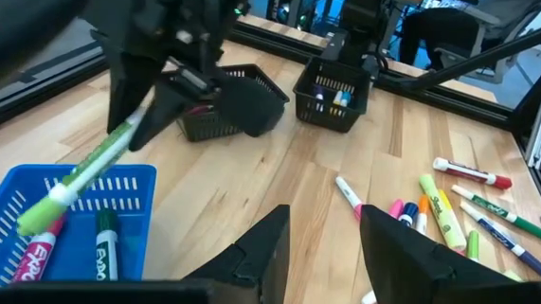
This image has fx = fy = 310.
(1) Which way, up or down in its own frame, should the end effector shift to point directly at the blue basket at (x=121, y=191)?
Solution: Down
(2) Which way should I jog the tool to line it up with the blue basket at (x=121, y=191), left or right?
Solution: Left
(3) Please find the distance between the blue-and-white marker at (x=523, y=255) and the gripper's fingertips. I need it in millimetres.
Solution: 378 millimetres
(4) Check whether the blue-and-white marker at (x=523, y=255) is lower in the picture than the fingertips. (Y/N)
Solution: Y
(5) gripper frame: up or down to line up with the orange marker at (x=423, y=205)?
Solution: Down
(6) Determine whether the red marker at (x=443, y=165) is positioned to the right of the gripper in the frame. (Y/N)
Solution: Y
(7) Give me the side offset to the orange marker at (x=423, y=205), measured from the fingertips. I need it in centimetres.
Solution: Right 14.9 centimetres
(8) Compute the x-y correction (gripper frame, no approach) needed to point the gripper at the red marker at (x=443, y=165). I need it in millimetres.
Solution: Right 207 millimetres, down 100 millimetres
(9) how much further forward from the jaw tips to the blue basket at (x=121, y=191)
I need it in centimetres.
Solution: 17.1 centimetres
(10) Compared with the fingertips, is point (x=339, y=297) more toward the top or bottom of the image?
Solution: Bottom
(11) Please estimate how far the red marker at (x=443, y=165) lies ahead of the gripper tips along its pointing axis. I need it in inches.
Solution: 13.4 inches
